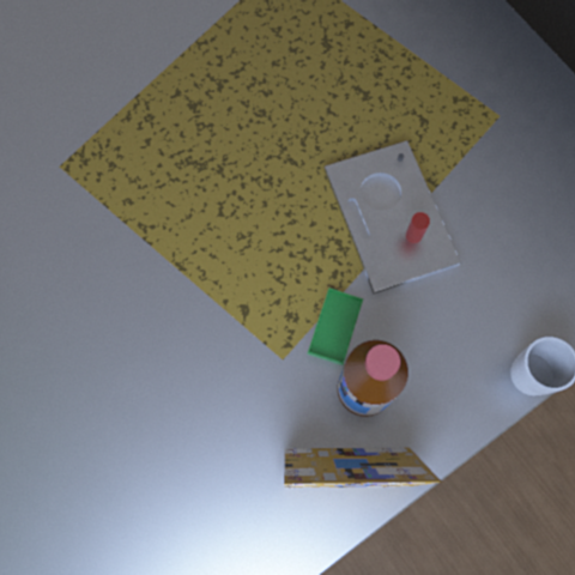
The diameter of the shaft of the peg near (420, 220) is 21 millimetres.
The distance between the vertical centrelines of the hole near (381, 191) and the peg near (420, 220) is 67 millimetres.
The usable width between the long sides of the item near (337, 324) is 38 millimetres.
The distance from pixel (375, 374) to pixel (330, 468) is 104 millimetres.
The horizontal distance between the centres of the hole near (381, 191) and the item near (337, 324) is 173 millimetres.
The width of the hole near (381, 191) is 48 millimetres.
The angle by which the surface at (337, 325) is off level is 0°.
